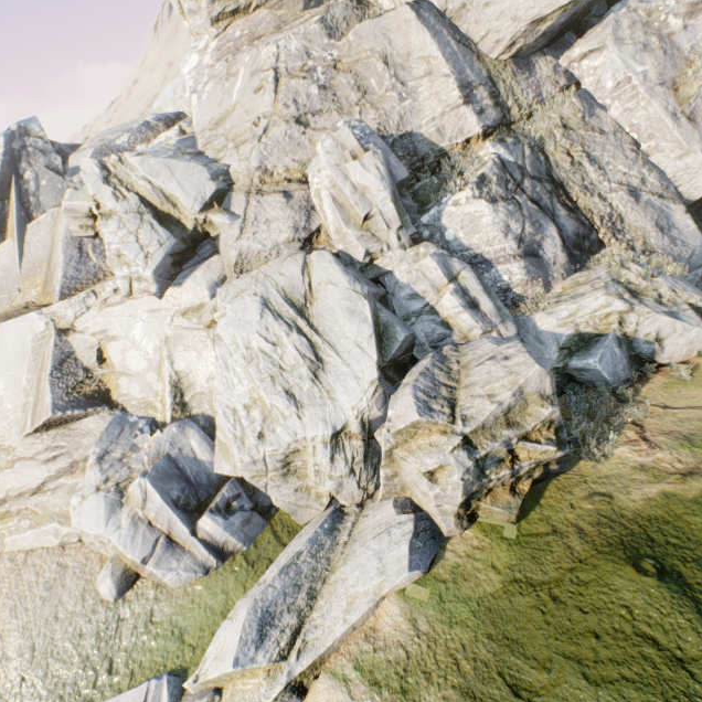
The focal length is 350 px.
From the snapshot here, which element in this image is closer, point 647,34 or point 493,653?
point 493,653

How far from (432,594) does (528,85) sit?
14485mm

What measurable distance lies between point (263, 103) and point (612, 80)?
435 inches

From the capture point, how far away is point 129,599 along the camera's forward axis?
8.18 metres

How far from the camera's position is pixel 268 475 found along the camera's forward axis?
26.4ft

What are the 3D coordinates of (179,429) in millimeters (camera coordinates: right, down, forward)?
(-4630, 2129, 9517)

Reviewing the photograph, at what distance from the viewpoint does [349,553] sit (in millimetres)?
7098

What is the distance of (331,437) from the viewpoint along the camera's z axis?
746 centimetres

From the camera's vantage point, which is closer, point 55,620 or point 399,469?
point 399,469

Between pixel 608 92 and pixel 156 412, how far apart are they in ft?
55.7

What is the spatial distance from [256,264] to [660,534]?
10.6 m

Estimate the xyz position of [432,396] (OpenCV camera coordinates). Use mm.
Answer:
(1550, 875, 6751)

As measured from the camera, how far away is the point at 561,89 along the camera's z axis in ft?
37.5

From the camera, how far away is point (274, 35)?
1326cm

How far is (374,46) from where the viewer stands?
11.6 metres

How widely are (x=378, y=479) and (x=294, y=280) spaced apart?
5.71 meters

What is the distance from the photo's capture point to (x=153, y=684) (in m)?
6.56

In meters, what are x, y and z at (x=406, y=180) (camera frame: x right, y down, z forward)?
(1.60, -4.88, 10.11)

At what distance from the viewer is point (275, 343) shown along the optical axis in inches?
341

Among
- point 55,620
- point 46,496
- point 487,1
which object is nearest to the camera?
point 55,620

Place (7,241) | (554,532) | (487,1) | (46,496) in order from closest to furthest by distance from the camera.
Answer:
(554,532), (46,496), (487,1), (7,241)

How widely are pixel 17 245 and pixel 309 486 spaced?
14.3 metres
